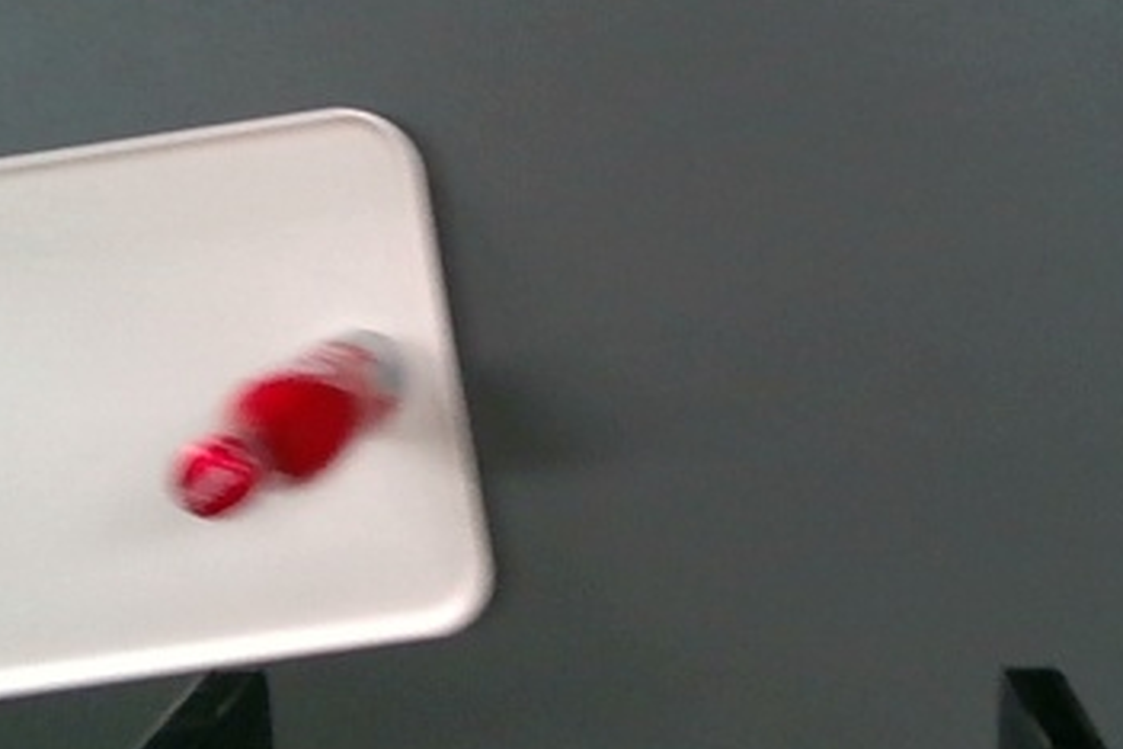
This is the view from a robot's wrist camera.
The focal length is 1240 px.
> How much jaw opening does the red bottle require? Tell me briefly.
That'd be about 4.8 centimeters.
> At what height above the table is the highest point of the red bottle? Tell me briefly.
Its top is 11.7 centimeters up.
